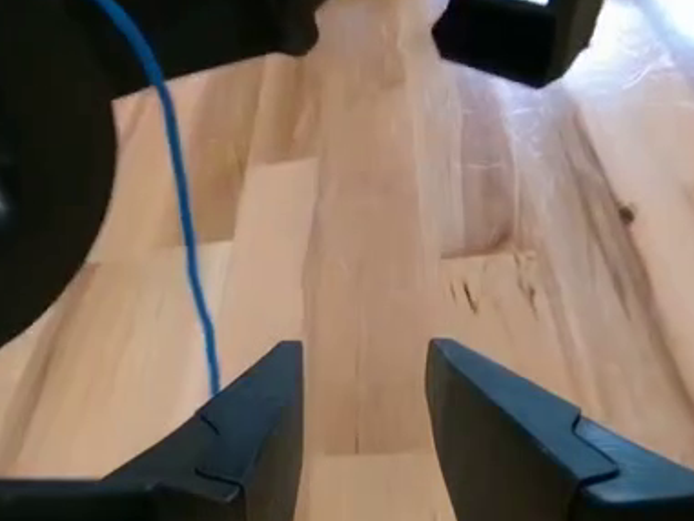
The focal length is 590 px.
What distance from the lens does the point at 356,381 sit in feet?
0.71

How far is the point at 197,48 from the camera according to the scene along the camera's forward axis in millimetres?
139

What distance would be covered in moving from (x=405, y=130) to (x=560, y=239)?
0.11 meters

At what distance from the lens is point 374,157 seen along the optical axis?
30.3 centimetres

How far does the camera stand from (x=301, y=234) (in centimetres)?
27.5

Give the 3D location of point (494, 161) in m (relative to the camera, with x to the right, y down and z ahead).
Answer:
(0.068, -0.046, 0.284)

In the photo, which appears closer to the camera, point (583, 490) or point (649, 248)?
point (583, 490)

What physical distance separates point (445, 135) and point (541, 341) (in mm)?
129

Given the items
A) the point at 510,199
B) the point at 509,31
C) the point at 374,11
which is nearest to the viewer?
the point at 509,31

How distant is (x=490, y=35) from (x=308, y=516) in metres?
0.15

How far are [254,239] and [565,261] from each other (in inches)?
5.35

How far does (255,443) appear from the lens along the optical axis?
0.07 metres

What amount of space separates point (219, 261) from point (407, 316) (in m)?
0.09

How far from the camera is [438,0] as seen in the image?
15.83 inches

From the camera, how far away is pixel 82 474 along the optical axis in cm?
21.1

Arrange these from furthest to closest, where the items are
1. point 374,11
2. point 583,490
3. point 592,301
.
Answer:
point 374,11 → point 592,301 → point 583,490

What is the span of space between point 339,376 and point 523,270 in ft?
0.28

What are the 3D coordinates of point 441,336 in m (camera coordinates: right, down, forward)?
(0.035, 0.029, 0.225)

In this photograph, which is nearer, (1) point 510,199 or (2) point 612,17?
(1) point 510,199

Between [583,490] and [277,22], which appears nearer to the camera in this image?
[583,490]

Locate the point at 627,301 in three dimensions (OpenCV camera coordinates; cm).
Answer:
(10.1, 1.5, 22.0)

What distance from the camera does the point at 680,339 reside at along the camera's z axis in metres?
0.21

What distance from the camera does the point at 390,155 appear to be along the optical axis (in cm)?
30.1
